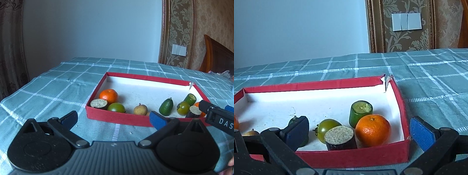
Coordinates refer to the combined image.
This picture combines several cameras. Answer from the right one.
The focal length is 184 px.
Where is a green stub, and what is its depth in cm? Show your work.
Position in the image: (360, 112)
Endpoints: (349, 120), (369, 103)
Size in the image = sqrt((369 - 349)^2 + (120 - 103)^2) = 26 px
Physical size: about 3.8 cm
Distance from the camera = focal length * physical size / size in the image = 184 * 3.8 / 26 = 26.9 cm
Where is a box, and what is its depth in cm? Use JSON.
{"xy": [354, 158], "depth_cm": 17.7}
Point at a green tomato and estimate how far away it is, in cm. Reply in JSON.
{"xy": [328, 127], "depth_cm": 21.8}
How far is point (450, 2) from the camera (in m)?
1.008
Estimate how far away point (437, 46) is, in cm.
105.8
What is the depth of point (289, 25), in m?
0.831
